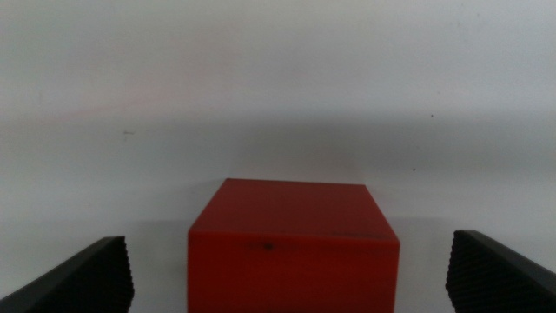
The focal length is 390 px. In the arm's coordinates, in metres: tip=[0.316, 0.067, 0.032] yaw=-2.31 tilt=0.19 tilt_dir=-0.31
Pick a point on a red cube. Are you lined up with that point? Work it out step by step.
Red cube: at (294, 248)
Going straight down, the gripper lands at: (299, 260)
Gap right in the image: about -0.002 m
Gap up in the image: about 0.011 m
Image right, in the arm's axes = (cos(yaw), sin(yaw)) = (cos(-2.31), sin(-2.31)) = (-0.674, -0.739)
Image up, in the arm's axes = (-sin(yaw), cos(yaw)) = (0.739, -0.674)
Move = gap right * image right + gap up * image up = -0.002 * (-0.674, -0.739) + 0.011 * (0.739, -0.674) = (0.009, -0.006) m
Goal = tip + move = (0.316, 0.067) + (0.009, -0.006) = (0.325, 0.061) m
Distance to move = sqrt(0.009^2 + (-0.006)^2) = 0.011 m
Lined up (within 0.02 m)? 0.011 < 0.02, so yes
